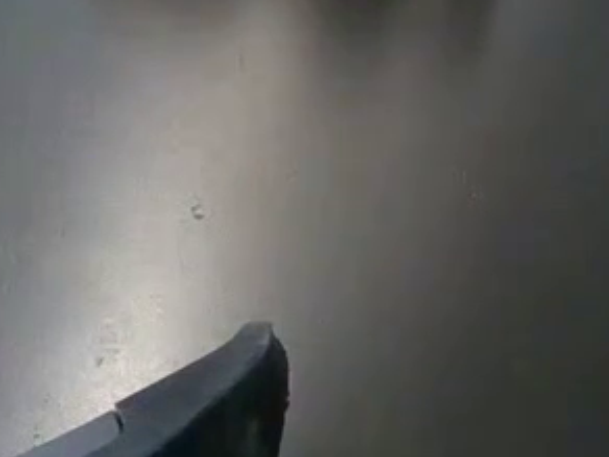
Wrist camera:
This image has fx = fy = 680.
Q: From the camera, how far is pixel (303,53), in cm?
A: 25.7 cm
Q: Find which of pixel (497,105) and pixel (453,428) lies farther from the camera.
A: pixel (497,105)
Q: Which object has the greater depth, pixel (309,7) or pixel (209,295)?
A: pixel (309,7)
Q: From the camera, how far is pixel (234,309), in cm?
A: 22.7 cm
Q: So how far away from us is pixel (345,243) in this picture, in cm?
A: 23.5 cm
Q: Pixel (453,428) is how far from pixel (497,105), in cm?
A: 12.2 cm
